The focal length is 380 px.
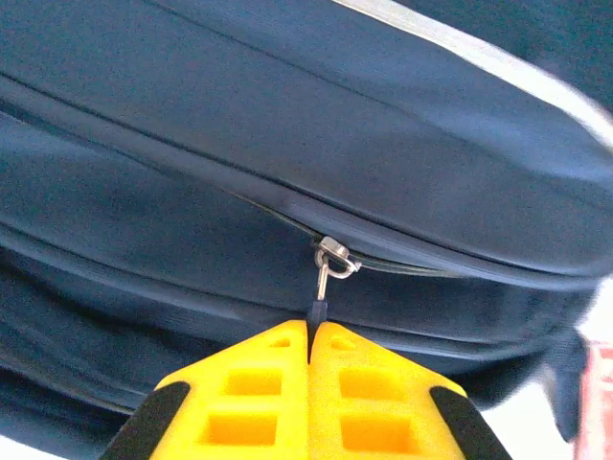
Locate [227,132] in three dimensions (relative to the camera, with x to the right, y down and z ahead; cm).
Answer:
(-2.0, -2.4, 9.5)

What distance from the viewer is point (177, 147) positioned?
9.4cm

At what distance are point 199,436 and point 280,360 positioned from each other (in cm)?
2.1

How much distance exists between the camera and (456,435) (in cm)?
5.2

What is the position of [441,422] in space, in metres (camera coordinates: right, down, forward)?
(0.020, 0.028, 0.054)

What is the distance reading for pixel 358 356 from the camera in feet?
0.241

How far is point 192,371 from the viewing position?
0.223ft

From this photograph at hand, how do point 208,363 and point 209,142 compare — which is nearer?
point 208,363

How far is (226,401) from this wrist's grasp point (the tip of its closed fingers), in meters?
0.038

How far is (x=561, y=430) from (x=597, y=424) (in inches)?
1.17

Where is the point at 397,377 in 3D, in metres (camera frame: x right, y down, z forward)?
(0.017, 0.027, 0.067)

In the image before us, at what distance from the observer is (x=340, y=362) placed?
7.1 cm

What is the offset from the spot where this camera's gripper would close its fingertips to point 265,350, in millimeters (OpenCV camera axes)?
(-9, -5, -19)

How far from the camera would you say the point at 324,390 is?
0.063 m

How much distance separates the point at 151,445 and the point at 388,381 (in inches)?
1.60

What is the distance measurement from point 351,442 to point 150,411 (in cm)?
3.2

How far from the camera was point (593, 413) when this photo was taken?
0.253 meters

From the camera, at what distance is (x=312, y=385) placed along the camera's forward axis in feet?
0.211

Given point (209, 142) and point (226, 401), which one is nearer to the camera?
point (226, 401)

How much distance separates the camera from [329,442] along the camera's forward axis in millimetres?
50
